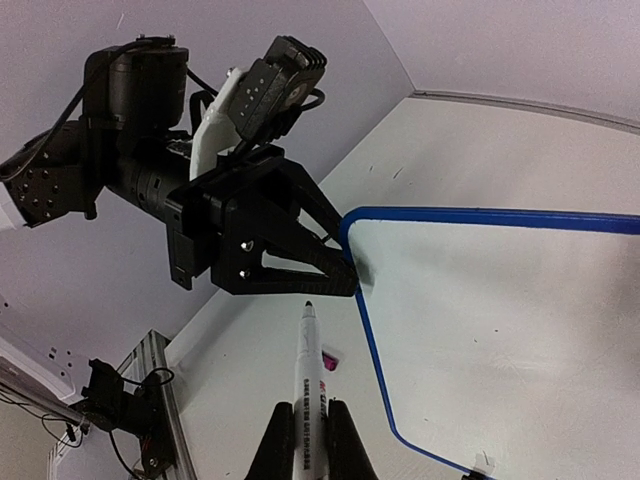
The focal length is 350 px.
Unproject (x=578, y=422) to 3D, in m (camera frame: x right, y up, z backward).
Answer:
(0.132, -0.090, -0.119)

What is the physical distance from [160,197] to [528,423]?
258 millimetres

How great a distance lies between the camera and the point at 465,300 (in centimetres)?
14.3

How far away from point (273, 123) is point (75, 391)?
441 mm

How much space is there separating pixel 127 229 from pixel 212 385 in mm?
296

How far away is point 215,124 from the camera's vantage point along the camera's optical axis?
0.551 feet

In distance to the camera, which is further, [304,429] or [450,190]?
[450,190]

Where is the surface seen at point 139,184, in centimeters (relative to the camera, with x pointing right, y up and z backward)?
(-11.8, 3.8, -21.3)

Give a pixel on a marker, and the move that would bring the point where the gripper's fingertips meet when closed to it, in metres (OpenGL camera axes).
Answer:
(309,370), offset (-0.003, 0.009, -0.014)

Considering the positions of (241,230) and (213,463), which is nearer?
(241,230)

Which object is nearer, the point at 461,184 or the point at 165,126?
the point at 165,126

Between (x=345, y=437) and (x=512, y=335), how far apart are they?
10.0 cm

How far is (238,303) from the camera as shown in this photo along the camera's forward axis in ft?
1.85

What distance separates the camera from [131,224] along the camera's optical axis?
20.97 inches

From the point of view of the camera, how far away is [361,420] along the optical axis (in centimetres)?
31.3

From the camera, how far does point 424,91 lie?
0.67 metres

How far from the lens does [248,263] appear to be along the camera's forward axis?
7.85 inches

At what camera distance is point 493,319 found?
135 millimetres
